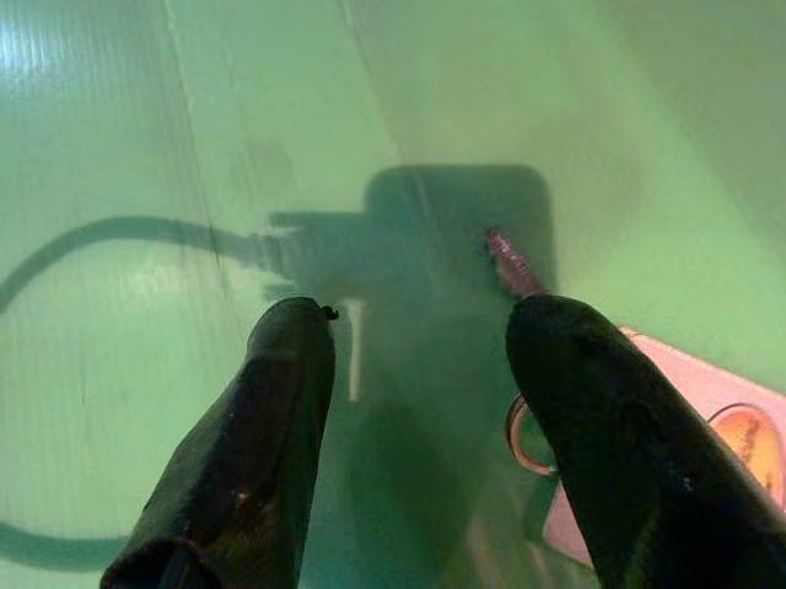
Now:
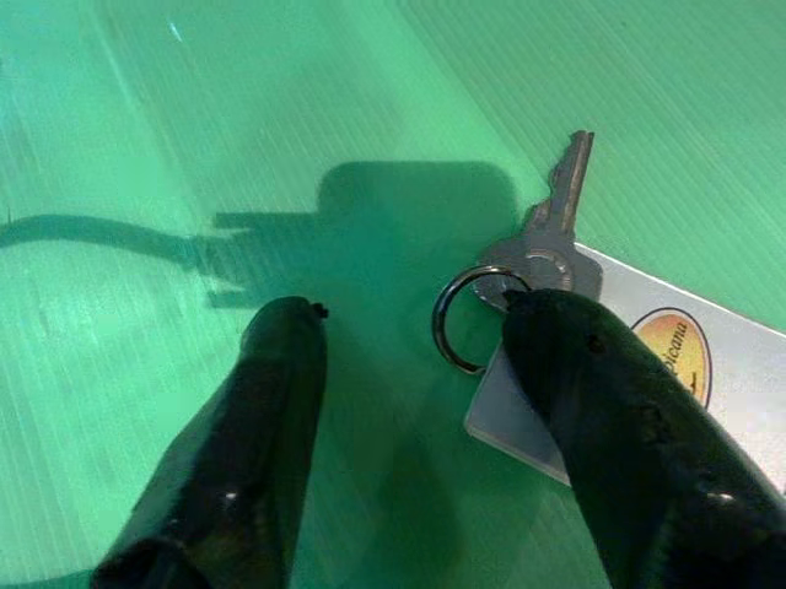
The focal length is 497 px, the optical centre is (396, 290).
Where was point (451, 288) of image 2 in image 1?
moved
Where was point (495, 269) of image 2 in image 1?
moved
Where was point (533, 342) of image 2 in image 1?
on the gripper
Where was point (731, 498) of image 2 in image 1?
on the gripper
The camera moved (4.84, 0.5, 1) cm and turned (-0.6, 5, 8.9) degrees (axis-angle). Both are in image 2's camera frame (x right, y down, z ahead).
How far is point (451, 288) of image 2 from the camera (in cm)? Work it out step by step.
In image 1: it moved, so can't triangulate
Depth: about 10.7 cm
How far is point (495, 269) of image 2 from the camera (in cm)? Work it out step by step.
In image 1: it moved, so can't triangulate
Depth: about 10.9 cm
